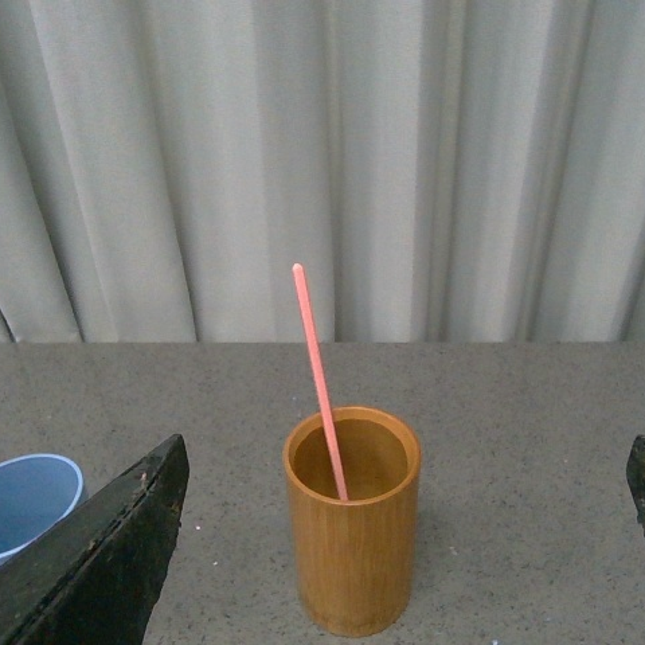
Please estimate how far the holder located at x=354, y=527 lies ahead of the gripper tips along its pointing axis. (in centimetres) Roughly is fine. Reply in plain English.
Answer: The forward offset of the holder from the gripper's fingertips along the gripper's axis is 12 centimetres.
I need the approach-axis distance from the fingertips to the blue cup. (in centimetres) Roughly is fine. Reply in plain English.
Answer: Along the tool axis, the blue cup sits beyond the tool tip by 16 centimetres.
Does the end effector need a leftward or rightward shift to align with the blue cup? Reply in plain English.
Answer: To center on the blue cup, the arm must translate left.
For alignment with the holder, how should the TCP move sideways and vertically in the tool frame? (in centimetres) Roughly is fine. Reply in plain English.
Answer: Centering the claw on the holder means moving it 1 centimetre to the left and 17 centimetres down.
